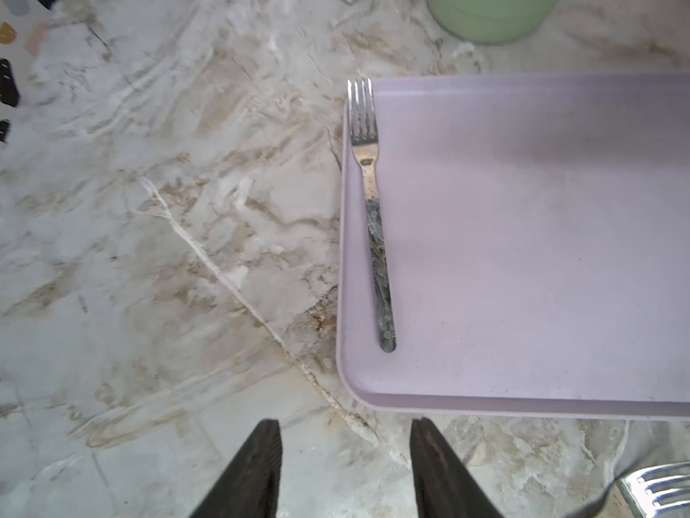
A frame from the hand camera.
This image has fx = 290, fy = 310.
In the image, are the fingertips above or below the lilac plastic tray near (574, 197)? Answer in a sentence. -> The fingertips appear below the lilac plastic tray near (574, 197) in the image.
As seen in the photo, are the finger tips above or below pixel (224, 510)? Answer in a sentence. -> The finger tips appear above pixel (224, 510) in the photo.
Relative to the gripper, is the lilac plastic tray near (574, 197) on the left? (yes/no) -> No.
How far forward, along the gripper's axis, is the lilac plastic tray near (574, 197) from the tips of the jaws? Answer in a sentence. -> Along the tool axis, the lilac plastic tray near (574, 197) sits beyond the tool tip by 18.0 cm.
